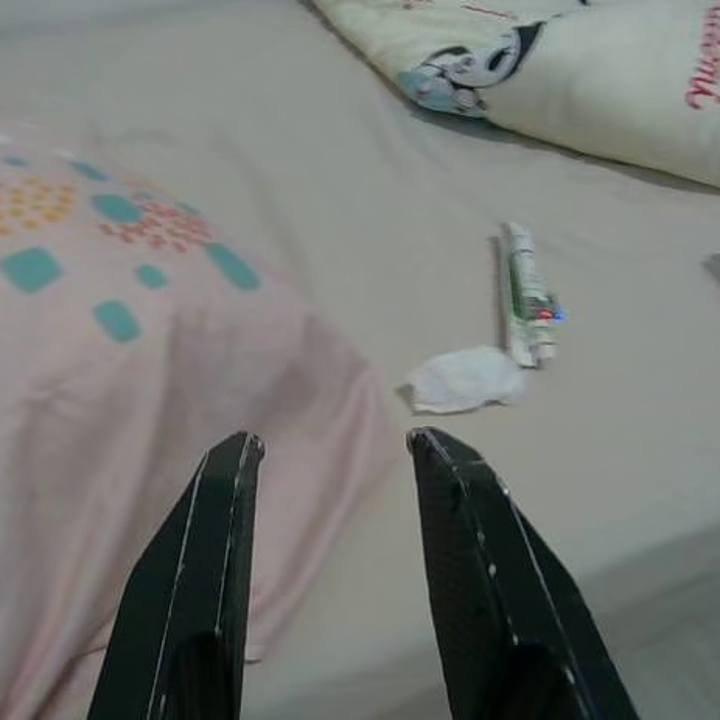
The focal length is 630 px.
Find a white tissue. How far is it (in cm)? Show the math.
Position in the image: (457, 381)
Edges: (461, 352), (472, 410)
Apparent size = √((472 − 461)² + (410 − 352)²) = 59 px
True size ≈ 4.5 cm
Depth = focal length × true size / apparent size = 630 × 4.5 / 59 = 48.1 cm
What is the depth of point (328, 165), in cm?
64.1
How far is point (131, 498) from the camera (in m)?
0.30
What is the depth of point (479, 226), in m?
0.58
